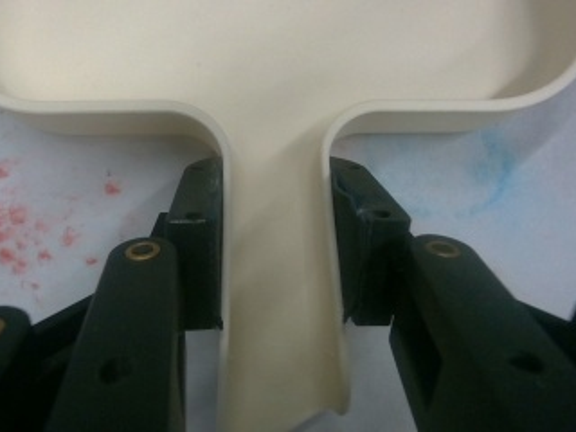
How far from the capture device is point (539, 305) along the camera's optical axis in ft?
0.387

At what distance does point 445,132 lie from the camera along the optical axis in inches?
4.79

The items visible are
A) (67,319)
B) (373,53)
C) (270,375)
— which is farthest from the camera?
(373,53)

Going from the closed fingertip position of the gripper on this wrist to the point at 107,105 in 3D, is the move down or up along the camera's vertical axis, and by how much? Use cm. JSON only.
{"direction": "up", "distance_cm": 2.1}

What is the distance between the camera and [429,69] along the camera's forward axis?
0.118 meters

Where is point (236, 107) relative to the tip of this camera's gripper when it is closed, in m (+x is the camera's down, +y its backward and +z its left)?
(-0.026, -0.001, 0.009)

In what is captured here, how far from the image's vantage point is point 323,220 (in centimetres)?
9.7

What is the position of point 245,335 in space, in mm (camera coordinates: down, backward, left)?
(30, -96, 11)

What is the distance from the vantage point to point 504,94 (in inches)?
4.50

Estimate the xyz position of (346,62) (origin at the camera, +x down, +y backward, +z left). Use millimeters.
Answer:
(-44, -115, -17)

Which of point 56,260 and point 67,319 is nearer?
point 67,319

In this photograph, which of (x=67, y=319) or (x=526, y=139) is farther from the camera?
(x=526, y=139)

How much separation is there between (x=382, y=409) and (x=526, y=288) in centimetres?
5.4

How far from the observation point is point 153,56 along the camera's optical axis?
0.352 feet

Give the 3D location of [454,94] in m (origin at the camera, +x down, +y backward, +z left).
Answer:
(-0.035, -0.117, -0.047)

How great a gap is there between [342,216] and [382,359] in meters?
0.044

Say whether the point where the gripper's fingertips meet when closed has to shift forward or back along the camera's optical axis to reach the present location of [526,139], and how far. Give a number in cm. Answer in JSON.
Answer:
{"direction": "forward", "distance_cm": 2.0}

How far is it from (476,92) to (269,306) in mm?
85

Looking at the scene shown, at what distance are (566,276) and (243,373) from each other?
0.097 metres

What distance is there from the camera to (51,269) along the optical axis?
10.2 centimetres

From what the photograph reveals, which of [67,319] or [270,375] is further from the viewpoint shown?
[270,375]

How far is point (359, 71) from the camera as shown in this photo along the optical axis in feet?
0.376

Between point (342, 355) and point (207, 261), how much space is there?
0.128ft

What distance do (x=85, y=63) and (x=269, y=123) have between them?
54mm

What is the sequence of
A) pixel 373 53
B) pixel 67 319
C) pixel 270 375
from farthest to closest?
pixel 373 53, pixel 270 375, pixel 67 319

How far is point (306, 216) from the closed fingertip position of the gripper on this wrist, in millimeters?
12

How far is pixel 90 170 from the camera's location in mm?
109
